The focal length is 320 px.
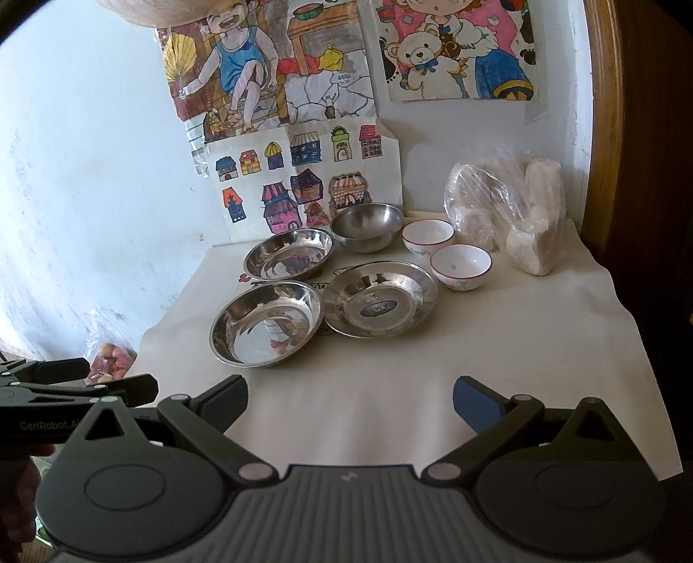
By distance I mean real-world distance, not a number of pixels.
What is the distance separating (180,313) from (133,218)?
0.38 m

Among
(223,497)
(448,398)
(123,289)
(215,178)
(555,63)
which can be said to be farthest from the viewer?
(123,289)

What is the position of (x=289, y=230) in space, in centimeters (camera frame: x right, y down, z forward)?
(-11.6, -11.9, 61.0)

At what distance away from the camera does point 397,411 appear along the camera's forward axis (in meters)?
0.31

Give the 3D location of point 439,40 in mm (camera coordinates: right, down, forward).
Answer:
(149, -412, 387)

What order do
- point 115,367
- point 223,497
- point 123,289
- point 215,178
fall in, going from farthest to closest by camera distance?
point 115,367 → point 123,289 → point 215,178 → point 223,497

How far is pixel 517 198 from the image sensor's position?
15.51 inches

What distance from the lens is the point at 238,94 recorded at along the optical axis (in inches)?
18.93

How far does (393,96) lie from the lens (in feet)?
1.51

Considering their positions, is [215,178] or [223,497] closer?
[223,497]

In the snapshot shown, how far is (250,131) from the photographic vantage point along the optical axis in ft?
1.73

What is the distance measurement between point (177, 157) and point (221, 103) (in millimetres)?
161

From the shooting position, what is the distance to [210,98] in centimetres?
48.5

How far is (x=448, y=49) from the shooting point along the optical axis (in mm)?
394

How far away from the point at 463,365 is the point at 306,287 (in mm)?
242

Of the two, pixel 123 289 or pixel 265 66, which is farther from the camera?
pixel 123 289

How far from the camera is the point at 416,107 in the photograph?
47.1 cm

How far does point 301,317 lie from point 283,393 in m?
0.12

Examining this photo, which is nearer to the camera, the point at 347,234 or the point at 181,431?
the point at 181,431

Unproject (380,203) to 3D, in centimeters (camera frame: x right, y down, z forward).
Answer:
(6.1, -16.8, 59.1)

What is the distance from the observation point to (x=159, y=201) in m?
0.64

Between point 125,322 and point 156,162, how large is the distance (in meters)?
0.69

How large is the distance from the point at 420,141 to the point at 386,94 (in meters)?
0.10
